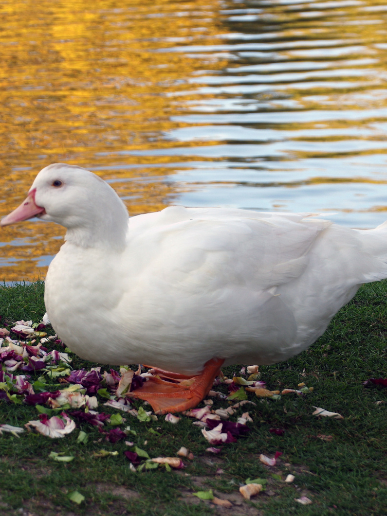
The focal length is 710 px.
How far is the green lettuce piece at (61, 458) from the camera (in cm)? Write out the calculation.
Edges: (48, 454), (72, 460)
Physical size ≈ 12.6 cm
Size in the image = √((72 − 48)² + (460 − 454)²) = 25 px
Distance from the camera = focal length × physical size ÷ size in the image = 710 × 12.6 ÷ 25 = 357.8 cm
